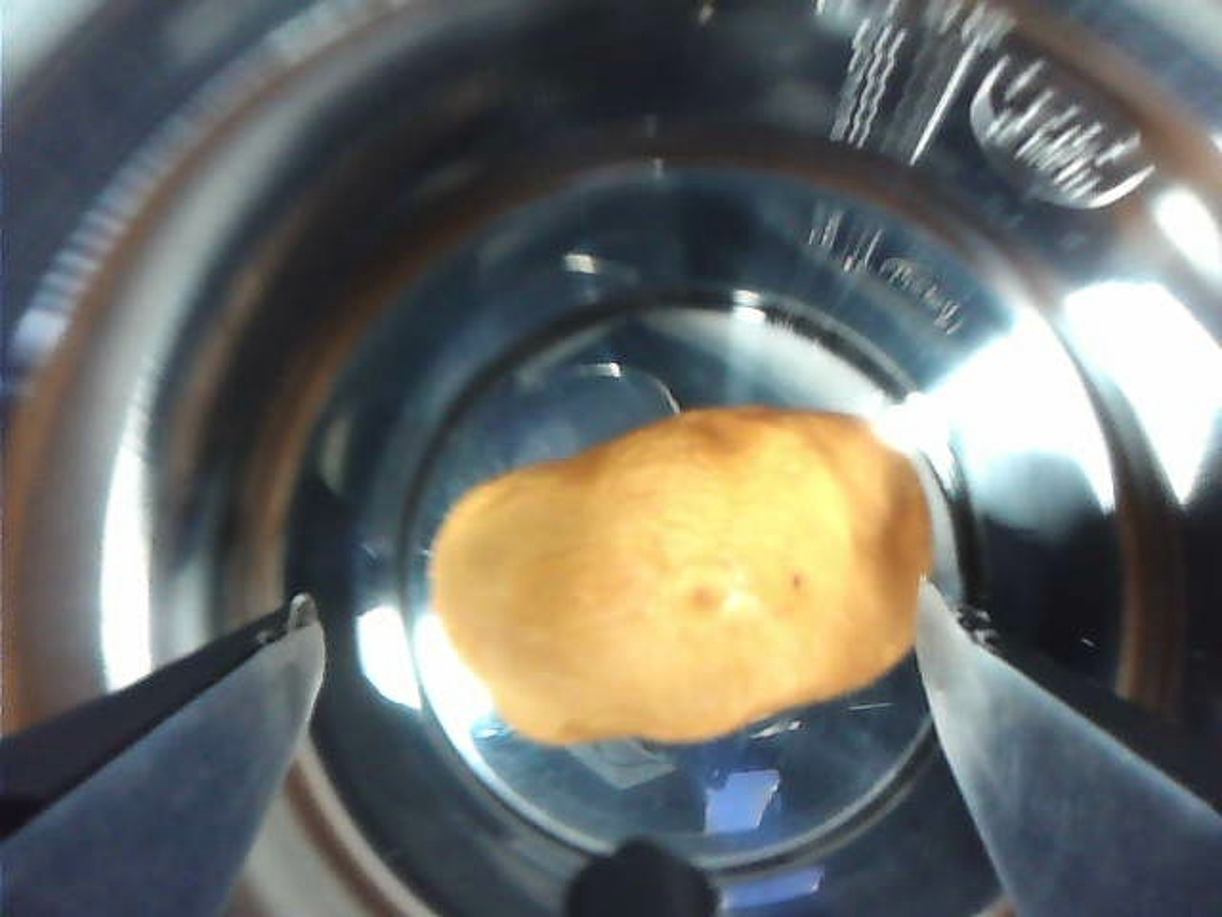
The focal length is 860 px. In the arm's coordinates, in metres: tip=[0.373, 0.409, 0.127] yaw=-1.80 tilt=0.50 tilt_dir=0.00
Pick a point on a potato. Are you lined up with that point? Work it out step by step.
Potato: at (686, 572)
Spot straight below the gripper: (630, 618)
Offset right in the image ~ 0.009 m
Offset up in the image ~ 0.007 m
Image right, in the arm's axes = (cos(yaw), sin(yaw)) = (cos(-1.80), sin(-1.80)) = (-0.227, -0.974)
Image up, in the arm's axes = (-sin(yaw), cos(yaw)) = (0.974, -0.227)
Move = offset right * image right + offset up * image up = 0.009 * (-0.227, -0.974) + 0.007 * (0.974, -0.227) = (0.005, -0.010) m
New position = tip + move = (0.373, 0.409) + (0.005, -0.010) = (0.378, 0.399) m
Distance to move = sqrt(0.005**2 + (-0.010)**2) = 0.011 m
Lined up (within 0.02 m)? 0.011 < 0.02, so yes
